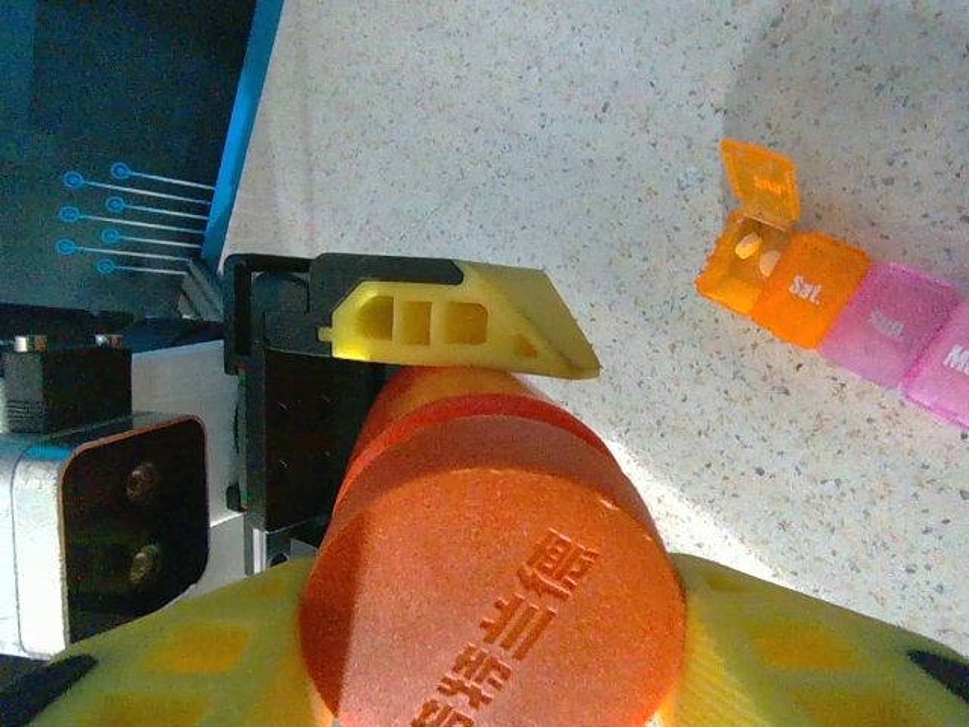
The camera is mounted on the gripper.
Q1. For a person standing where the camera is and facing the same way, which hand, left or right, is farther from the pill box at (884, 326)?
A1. Left.

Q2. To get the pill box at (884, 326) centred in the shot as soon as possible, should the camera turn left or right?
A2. Right.

